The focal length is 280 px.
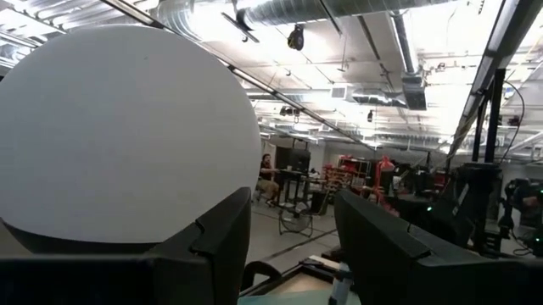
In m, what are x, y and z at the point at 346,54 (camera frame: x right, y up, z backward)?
(1.101, 1.516, -4.124)

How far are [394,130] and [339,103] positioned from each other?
119.3cm

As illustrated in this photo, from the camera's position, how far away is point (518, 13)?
5.721 ft

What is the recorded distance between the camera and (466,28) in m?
2.998

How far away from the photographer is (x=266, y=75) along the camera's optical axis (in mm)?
5361

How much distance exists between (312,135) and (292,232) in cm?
213.8

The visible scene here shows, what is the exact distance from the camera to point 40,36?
13.079ft

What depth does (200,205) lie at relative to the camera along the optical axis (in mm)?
176

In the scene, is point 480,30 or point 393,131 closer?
point 480,30

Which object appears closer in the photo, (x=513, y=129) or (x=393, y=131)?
(x=513, y=129)

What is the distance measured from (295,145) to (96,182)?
5688 millimetres

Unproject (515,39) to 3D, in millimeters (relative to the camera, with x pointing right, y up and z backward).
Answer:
(1734, 831, -1950)

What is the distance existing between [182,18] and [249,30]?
2.532 feet

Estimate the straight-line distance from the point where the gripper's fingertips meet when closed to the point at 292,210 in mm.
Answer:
5132

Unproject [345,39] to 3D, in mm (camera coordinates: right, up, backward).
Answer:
(987, 1583, -3735)

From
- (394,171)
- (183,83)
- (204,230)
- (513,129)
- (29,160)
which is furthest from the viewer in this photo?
(513,129)

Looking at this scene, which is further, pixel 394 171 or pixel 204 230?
pixel 394 171

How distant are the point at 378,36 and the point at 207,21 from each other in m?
2.164

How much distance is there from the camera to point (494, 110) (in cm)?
140.0

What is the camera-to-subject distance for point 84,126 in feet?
0.477

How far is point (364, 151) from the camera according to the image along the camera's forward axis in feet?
18.171

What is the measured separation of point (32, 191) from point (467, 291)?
17.8 cm

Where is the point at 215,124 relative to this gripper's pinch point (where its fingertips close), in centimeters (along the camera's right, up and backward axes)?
(-4.9, 4.0, -7.6)

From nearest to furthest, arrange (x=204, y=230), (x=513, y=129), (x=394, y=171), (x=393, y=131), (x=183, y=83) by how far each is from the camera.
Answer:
1. (x=204, y=230)
2. (x=183, y=83)
3. (x=394, y=171)
4. (x=513, y=129)
5. (x=393, y=131)

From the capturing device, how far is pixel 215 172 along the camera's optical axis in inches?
7.24

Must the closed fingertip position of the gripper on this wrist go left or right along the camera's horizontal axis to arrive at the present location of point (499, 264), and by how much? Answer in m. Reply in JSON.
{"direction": "right", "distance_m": 0.024}

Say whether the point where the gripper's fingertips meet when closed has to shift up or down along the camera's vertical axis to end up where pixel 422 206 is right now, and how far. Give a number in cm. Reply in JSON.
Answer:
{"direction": "down", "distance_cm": 12.1}
